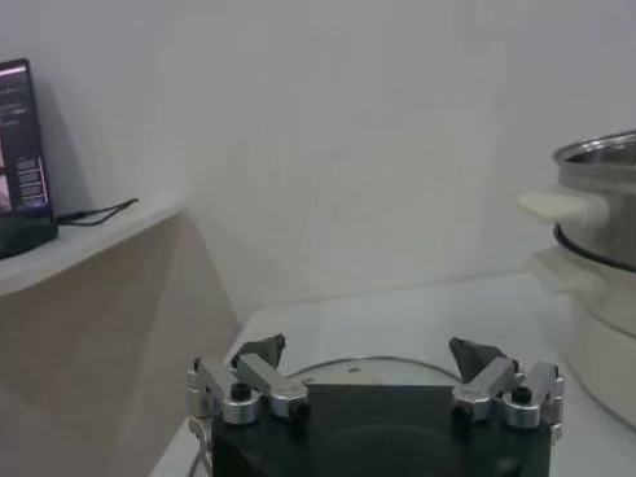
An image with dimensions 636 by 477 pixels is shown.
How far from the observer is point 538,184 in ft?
2.029

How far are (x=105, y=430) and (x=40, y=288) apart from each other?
30.7 centimetres

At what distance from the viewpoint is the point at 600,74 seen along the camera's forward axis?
0.565m

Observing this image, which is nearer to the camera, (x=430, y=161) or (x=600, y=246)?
(x=600, y=246)

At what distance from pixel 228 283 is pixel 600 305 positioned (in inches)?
22.25

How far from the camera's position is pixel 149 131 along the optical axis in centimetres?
68.9

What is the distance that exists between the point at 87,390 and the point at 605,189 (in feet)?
2.989

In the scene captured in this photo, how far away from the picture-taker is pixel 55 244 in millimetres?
535

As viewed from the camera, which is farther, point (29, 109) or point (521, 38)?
point (29, 109)

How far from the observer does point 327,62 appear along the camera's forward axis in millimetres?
618

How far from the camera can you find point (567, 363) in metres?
0.427

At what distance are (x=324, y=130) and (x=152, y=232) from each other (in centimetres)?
33.6

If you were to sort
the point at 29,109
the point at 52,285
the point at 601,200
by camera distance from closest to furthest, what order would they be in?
the point at 601,200 < the point at 29,109 < the point at 52,285

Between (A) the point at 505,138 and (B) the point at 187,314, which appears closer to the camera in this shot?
(A) the point at 505,138

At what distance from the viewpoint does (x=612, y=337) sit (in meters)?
0.323

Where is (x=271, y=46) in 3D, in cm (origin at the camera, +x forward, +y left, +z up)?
(62.5, 6.7, 27.9)

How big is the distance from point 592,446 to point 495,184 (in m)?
0.396

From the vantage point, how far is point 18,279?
422 mm

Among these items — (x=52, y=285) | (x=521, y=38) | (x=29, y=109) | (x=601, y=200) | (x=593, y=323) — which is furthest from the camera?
(x=52, y=285)

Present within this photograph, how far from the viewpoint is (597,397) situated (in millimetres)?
358

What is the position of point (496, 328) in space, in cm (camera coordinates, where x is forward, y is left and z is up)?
(52.2, -22.6, -11.4)

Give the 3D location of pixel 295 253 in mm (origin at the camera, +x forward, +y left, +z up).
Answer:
(708, 35, -24)

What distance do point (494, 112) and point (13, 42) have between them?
73.1cm
